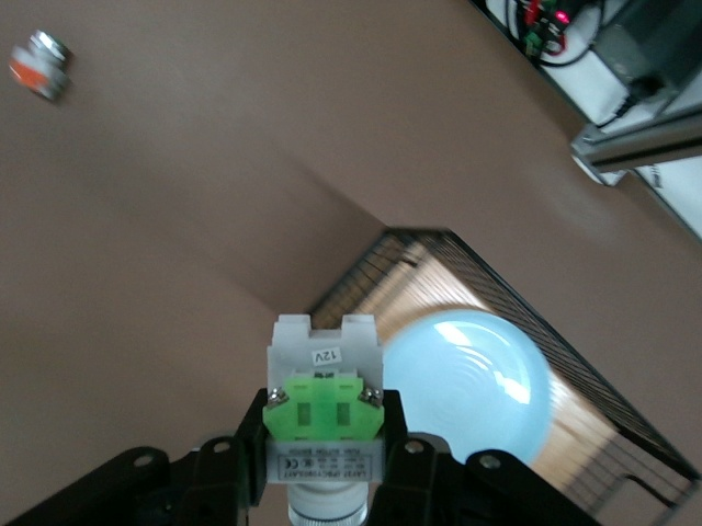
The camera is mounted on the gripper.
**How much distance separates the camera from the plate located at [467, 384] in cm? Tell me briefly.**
About 40.0 cm from the camera.

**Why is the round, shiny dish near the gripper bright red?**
The round dish is not bright red; it is light blue.

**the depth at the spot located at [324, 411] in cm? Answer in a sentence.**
It's roughly 13.0 cm from the lens.

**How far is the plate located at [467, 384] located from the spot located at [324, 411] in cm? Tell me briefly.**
Around 30.1 cm.

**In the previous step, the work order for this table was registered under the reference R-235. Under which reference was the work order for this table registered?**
The work order was registered under the reference R-235.

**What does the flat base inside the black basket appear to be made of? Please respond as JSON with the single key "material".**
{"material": "wood"}

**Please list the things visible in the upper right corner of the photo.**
Cables, a glowing red light, a metal bar

